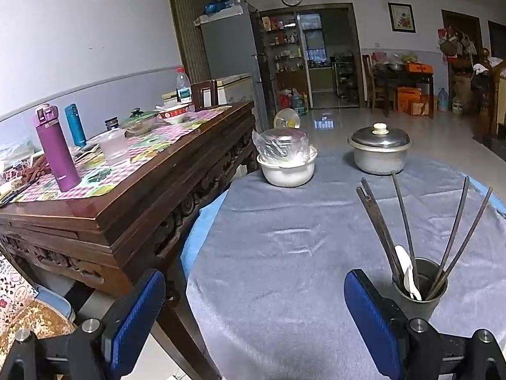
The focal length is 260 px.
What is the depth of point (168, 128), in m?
0.896
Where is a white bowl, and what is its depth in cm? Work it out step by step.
Location: (287, 166)
Edges: (263, 173), (314, 165)
Apparent size = √((314 - 263)² + (173 - 165)²) = 52 px
True size ≈ 15.3 cm
Distance = focal length · true size / apparent size = 260 · 15.3 / 52 = 76.5 cm
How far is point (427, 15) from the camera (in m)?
2.993
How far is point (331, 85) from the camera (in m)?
4.665
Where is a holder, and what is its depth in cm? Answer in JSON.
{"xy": [424, 288], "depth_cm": 29.8}
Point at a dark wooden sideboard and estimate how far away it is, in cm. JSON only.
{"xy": [134, 200], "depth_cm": 45.3}
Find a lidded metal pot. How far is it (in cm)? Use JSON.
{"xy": [380, 151], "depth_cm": 67.5}
